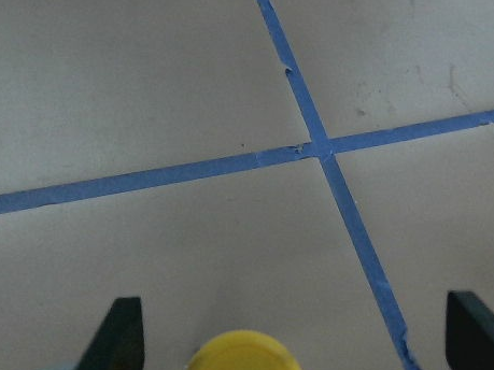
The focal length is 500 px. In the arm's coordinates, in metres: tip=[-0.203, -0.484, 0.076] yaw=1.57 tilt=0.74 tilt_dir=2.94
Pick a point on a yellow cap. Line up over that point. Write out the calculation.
Yellow cap: at (238, 357)
Where the gripper would land: (261, 349)
Gap right in the picture ≈ -0.009 m
Gap up in the picture ≈ -0.003 m
Picture right, in the arm's axes = (cos(yaw), sin(yaw)) = (cos(1.57), sin(1.57)) = (0.001, 1.000)
Picture up, in the arm's axes = (-sin(yaw), cos(yaw)) = (-1.000, 0.001)
Move = gap right · picture right + gap up · picture up = -0.009 · (0.001, 1.000) + (-0.003) · (-1.000, 0.001) = (0.003, -0.009) m
Target = tip + move = (-0.203, -0.484) + (0.003, -0.009) = (-0.200, -0.493) m
Distance to move = √(0.003² + (-0.009)²) = 0.009 m
Already lined up (within 0.02 m)? 0.009 < 0.02, so yes
